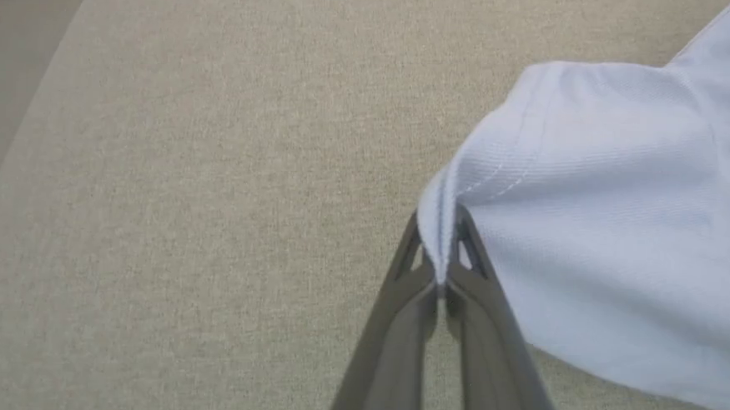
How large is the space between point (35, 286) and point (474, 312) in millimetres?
283

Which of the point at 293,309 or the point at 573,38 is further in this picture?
the point at 573,38

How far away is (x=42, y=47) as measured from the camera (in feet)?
2.929

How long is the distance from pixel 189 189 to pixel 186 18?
0.157 m

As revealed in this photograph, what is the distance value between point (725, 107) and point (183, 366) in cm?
31.7

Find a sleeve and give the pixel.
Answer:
[559,153]

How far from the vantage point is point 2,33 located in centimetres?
92.7

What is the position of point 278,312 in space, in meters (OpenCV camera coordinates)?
(-0.045, 0.056, 0.224)

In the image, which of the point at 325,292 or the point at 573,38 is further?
the point at 573,38

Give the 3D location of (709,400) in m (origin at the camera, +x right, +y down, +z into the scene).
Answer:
(0.147, 0.085, 0.154)

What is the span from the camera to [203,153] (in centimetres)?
26.9

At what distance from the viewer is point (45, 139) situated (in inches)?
12.21

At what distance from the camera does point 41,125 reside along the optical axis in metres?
0.319

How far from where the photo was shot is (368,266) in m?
0.223

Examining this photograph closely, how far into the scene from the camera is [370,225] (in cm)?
23.0

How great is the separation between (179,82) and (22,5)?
97.8 centimetres

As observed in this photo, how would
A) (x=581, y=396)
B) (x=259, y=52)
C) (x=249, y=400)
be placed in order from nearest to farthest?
(x=581, y=396), (x=249, y=400), (x=259, y=52)

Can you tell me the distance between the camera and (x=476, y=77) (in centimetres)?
25.6
